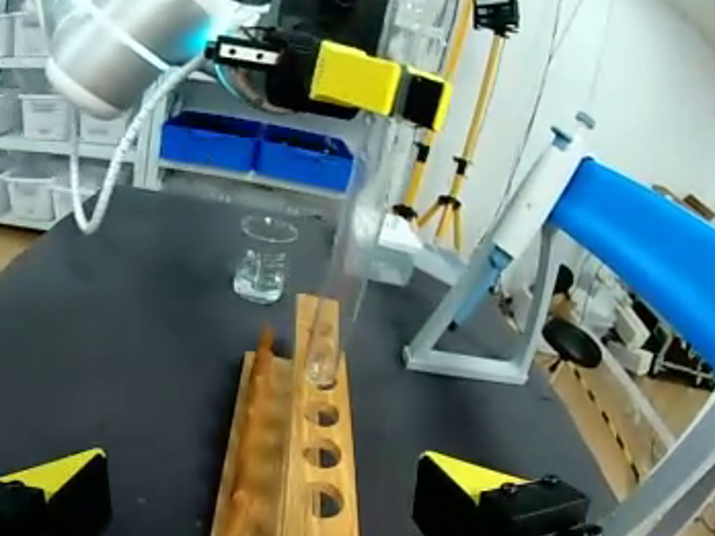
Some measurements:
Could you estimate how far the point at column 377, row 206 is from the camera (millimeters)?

About 190 millimeters.

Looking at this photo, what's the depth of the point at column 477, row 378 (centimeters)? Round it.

About 48 centimeters.

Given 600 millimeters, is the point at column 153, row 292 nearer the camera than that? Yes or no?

Yes.

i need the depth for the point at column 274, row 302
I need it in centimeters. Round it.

About 49 centimeters.

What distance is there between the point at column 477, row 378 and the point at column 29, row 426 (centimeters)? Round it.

About 45 centimeters.

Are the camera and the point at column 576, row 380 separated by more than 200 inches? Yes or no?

No.

